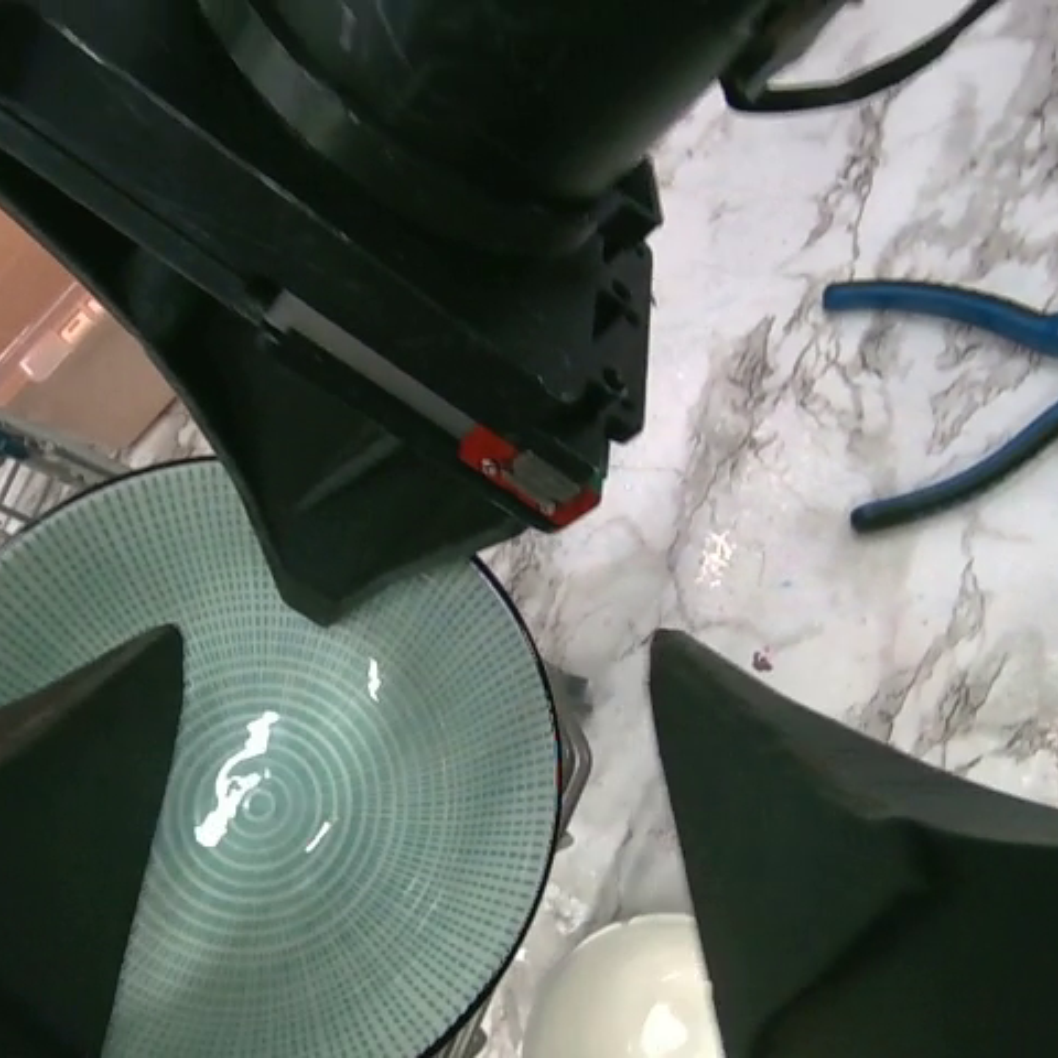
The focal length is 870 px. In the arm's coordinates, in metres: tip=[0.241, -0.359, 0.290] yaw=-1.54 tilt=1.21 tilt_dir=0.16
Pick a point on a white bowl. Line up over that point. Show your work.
White bowl: at (631, 992)
Spot straight below the gripper: (465, 673)
Offset right in the picture ≈ -0.007 m (measured parallel to the ground, though from here the point appears right of the landing spot)
Offset up in the picture ≈ -0.100 m
Picture right, in the arm's axes = (cos(yaw), sin(yaw)) = (cos(-1.54), sin(-1.54)) = (0.031, -1.000)
Picture up, in the arm's axes = (-sin(yaw), cos(yaw)) = (1.000, 0.031)
Move = offset right × picture right + offset up × picture up = -0.007 × (0.031, -1.000) + (-0.100) × (1.000, 0.031) = (-0.100, 0.004) m
Target = tip + move = (0.241, -0.359) + (-0.100, 0.004) = (0.141, -0.355) m
Distance to move = √((-0.100)² + 0.004²) = 0.100 m
Lined up already (within 0.02 m)? 0.100 ≥ 0.02, so no
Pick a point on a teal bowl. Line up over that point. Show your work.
Teal bowl: at (355, 836)
Spot straight below the gripper: (465, 673)
Offset right in the picture ≈ -0.025 m
Offset up in the picture ≈ -0.031 m
Picture right, in the arm's axes = (cos(yaw), sin(yaw)) = (cos(-1.54), sin(-1.54)) = (0.031, -1.000)
Picture up, in the arm's axes = (-sin(yaw), cos(yaw)) = (1.000, 0.031)
Move = offset right × picture right + offset up × picture up = -0.025 × (0.031, -1.000) + (-0.031) × (1.000, 0.031) = (-0.032, 0.024) m
Target = tip + move = (0.241, -0.359) + (-0.032, 0.024) = (0.209, -0.335) m
Distance to move = √((-0.032)² + 0.024²) = 0.040 m
Lined up already (within 0.02 m)? 0.040 ≥ 0.02, so no
